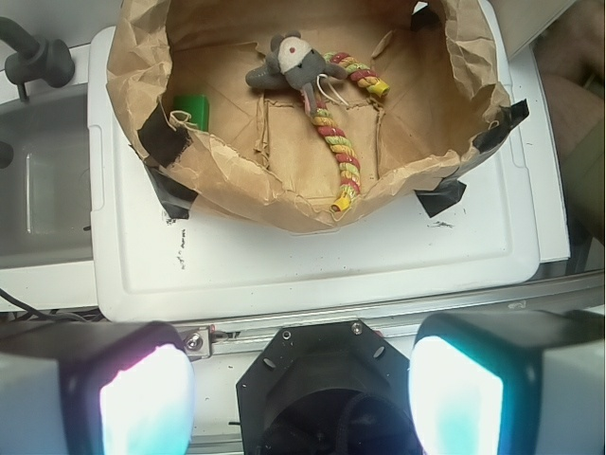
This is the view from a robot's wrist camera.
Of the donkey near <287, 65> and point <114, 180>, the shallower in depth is the donkey near <287, 65>.
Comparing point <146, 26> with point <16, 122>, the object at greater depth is point <16, 122>.
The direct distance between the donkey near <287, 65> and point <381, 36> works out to 0.11 m.
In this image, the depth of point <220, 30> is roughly 0.29 m.
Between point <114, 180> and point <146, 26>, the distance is 0.15 m.
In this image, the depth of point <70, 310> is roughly 0.30 m.
